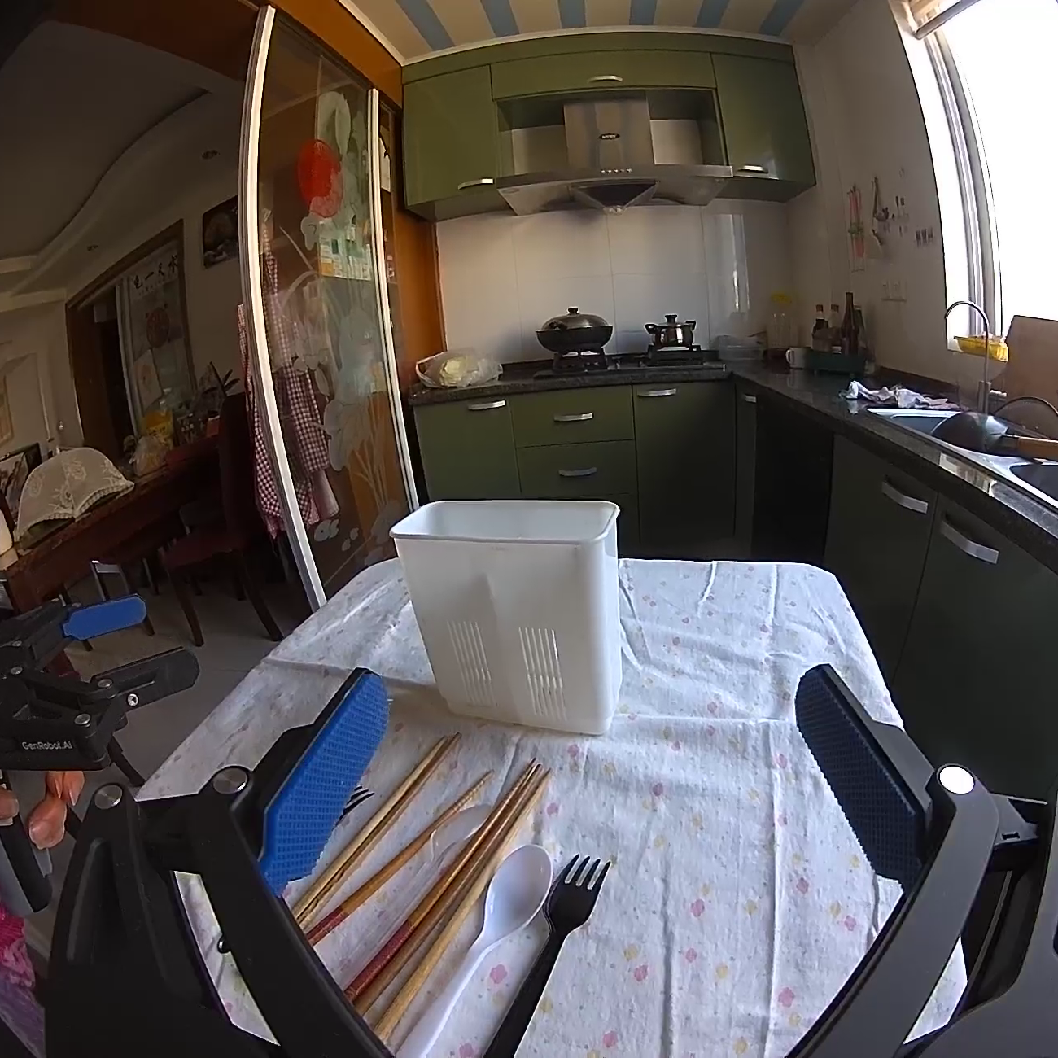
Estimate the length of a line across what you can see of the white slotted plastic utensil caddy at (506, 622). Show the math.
True size ≈ 16.4 cm
Endpoints: (506, 500), (506, 723)
Size in the image = 723 − 500 = 223 px
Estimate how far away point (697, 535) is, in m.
2.081
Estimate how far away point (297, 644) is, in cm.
46.9
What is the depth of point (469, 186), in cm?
165.3
